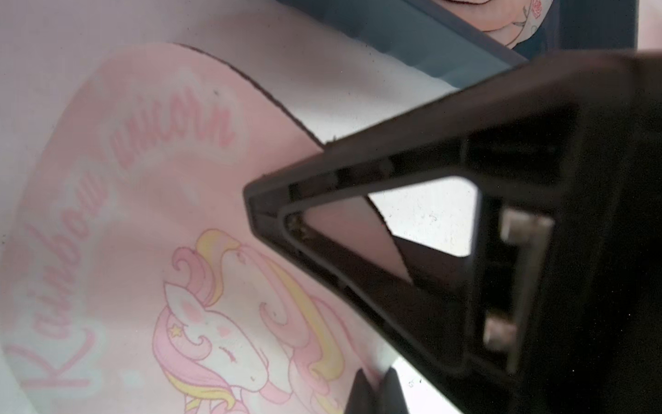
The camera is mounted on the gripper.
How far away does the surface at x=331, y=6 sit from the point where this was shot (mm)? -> I'd estimate 170 millimetres.
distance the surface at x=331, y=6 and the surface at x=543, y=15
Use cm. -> It's about 24.9 centimetres.
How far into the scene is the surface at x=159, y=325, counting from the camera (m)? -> I'd estimate 0.144 metres.
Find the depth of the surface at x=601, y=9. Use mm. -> 252 millimetres, roughly.
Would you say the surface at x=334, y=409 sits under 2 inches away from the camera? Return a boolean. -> false
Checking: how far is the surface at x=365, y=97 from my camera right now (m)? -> Roughly 0.208 metres.
